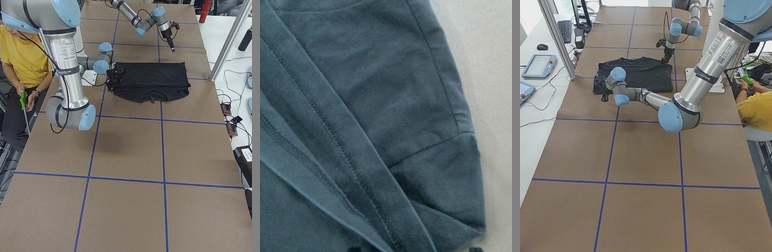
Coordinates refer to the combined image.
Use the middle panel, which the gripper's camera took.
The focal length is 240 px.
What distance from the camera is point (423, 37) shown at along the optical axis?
0.180 m

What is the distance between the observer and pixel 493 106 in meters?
0.170

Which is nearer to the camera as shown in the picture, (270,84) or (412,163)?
(412,163)

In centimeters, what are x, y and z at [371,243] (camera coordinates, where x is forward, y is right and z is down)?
(15.2, -0.9, 7.3)

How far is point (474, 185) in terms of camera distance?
0.524 ft

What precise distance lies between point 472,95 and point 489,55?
0.034 metres

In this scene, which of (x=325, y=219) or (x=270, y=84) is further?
(x=270, y=84)

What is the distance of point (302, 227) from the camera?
0.161 meters

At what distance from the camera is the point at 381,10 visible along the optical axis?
0.612 ft

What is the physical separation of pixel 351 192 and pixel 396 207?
0.104 ft

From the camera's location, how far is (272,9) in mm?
195

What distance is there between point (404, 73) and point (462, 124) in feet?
0.182

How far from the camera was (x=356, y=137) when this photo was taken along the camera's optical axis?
17.2 cm

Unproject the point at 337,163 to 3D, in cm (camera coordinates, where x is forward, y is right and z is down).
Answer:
(17.0, -3.4, 2.6)

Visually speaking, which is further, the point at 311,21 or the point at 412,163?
the point at 311,21

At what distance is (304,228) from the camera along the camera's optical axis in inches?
6.32

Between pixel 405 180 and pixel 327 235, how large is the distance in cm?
6.2

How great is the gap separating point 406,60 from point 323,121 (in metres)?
0.075

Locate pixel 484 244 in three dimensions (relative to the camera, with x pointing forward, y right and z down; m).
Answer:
(0.156, 0.064, 0.077)

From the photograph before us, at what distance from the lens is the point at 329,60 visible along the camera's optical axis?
0.606 feet

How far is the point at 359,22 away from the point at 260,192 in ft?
0.466
